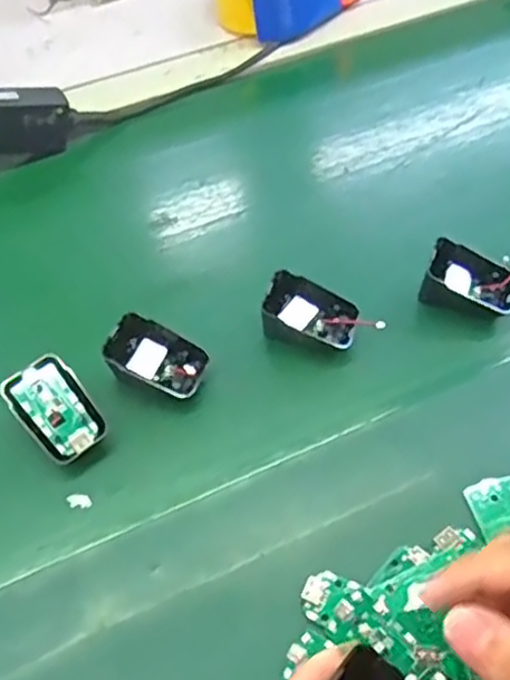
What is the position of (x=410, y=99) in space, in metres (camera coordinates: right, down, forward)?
(0.152, -0.236, 0.706)

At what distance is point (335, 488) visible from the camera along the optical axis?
0.46m

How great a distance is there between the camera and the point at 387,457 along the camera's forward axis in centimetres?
47.2

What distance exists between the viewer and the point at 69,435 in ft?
1.55

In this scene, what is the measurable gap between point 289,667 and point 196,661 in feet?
0.17

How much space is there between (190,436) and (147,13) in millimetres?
528

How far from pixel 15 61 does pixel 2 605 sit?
0.57 m

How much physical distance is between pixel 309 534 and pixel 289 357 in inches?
5.24

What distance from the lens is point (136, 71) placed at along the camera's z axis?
75.0cm

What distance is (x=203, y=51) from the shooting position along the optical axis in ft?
2.47

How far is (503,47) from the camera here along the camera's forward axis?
0.75 m

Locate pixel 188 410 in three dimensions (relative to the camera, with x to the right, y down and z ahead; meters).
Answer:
(-0.048, 0.051, 0.515)

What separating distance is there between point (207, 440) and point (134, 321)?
0.323ft

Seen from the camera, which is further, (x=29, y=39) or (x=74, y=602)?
(x=29, y=39)

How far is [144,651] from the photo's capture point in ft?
1.35

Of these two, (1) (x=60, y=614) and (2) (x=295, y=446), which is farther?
(2) (x=295, y=446)

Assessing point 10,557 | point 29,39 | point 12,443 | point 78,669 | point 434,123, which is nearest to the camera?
point 78,669

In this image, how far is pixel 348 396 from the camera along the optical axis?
50.7 cm

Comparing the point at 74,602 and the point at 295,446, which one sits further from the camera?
the point at 295,446

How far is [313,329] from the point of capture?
52.9 cm

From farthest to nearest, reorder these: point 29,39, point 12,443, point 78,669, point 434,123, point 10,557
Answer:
point 29,39, point 434,123, point 12,443, point 10,557, point 78,669

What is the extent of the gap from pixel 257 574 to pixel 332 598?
48 millimetres

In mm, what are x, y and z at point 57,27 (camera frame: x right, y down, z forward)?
(-218, -346, 792)
